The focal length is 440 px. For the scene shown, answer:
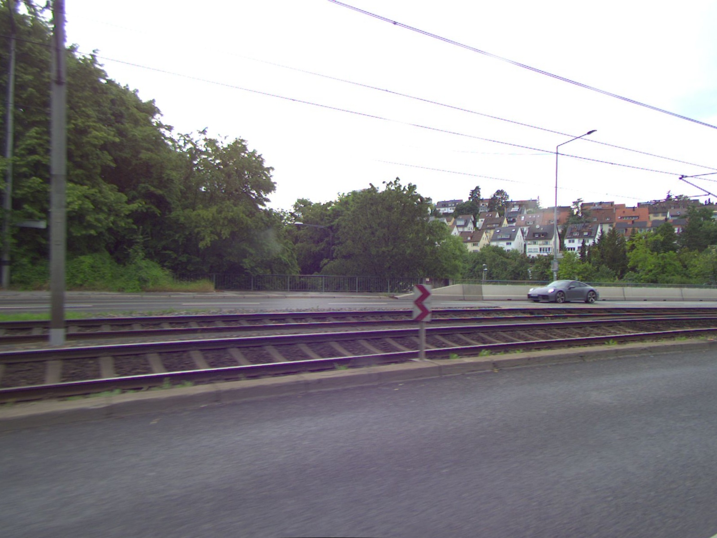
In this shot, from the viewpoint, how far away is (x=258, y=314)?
11.9 m

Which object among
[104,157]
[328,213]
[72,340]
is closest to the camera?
[72,340]

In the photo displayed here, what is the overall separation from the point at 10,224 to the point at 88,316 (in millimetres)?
12503

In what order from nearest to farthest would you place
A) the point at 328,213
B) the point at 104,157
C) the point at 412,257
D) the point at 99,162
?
the point at 104,157
the point at 99,162
the point at 412,257
the point at 328,213

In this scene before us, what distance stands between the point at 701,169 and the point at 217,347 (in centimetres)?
2143

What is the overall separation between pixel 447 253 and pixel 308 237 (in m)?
13.7

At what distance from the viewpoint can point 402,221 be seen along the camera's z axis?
93.7ft

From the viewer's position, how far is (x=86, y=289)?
18.6 meters

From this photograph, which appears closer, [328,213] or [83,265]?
[83,265]

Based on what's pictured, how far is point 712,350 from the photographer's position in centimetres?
865

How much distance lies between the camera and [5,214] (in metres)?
18.2

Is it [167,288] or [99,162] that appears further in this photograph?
[99,162]

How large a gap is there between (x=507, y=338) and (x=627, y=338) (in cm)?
245

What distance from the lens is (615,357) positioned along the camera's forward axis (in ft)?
25.0

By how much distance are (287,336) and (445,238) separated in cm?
2707

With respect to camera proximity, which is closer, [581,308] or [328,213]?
[581,308]

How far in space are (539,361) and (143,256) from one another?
21204 millimetres

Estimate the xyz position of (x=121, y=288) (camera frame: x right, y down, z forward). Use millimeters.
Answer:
(-11170, 869, 20160)

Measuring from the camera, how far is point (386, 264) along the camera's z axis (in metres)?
29.9

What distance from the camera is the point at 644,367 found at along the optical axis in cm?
701

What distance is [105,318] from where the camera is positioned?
9.96m

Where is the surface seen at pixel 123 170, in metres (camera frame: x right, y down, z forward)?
(-15.12, -6.09, 27.67)

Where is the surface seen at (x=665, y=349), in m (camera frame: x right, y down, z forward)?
(5.81, 1.46, 8.72)
